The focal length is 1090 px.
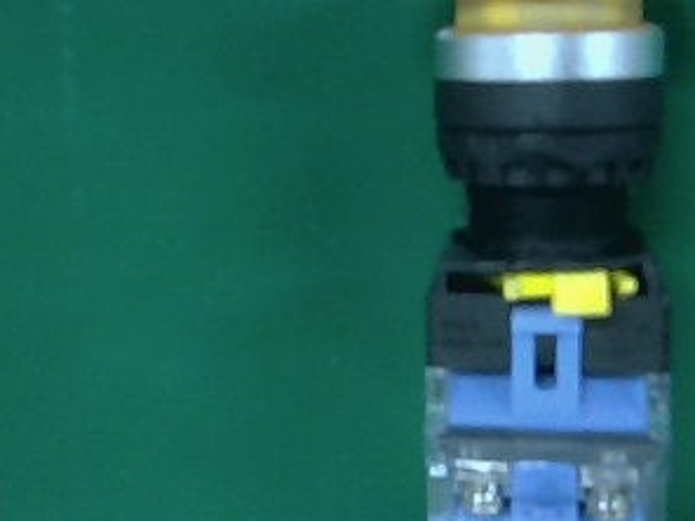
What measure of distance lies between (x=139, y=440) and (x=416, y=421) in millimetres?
45

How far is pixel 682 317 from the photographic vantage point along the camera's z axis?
0.522 ft

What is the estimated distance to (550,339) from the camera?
0.436ft

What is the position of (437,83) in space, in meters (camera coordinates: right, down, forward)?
(0.011, -0.023, 0.137)

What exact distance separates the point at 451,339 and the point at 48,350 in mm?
72

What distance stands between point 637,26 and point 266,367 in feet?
0.251

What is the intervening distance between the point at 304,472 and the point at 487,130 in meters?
0.069

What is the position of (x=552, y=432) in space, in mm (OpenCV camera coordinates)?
(25, 21, 135)

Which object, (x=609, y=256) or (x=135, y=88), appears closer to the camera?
(x=609, y=256)

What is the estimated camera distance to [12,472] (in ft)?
0.586

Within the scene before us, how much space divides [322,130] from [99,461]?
65 millimetres

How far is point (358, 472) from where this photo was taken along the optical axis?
0.172m

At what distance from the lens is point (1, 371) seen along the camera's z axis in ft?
0.574

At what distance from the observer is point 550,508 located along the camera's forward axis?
0.449 ft

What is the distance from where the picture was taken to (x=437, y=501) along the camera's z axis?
140mm

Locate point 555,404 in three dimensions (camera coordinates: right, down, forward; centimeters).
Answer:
(2.6, 1.8, 13.4)

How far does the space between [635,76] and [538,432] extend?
4.5 cm

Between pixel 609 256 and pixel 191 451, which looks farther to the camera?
pixel 191 451

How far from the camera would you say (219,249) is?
166mm

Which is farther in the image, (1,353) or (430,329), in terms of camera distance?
(1,353)

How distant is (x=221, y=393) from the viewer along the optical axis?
172 millimetres
